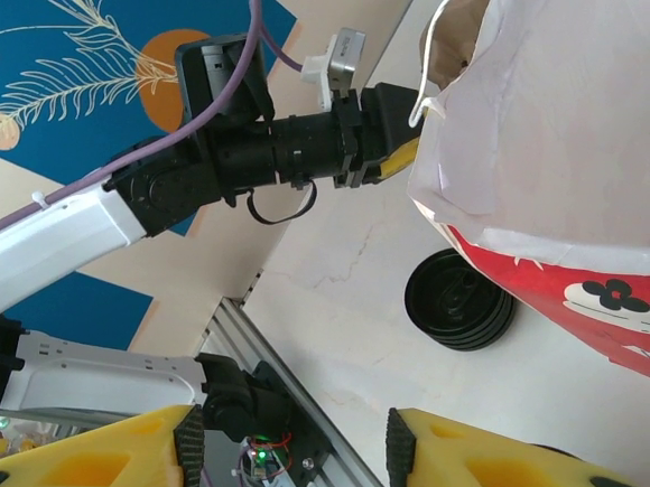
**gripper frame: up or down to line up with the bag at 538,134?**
up

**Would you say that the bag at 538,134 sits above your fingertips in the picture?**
yes

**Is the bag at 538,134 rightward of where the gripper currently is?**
yes

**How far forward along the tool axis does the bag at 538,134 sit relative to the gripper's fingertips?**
19.0 cm

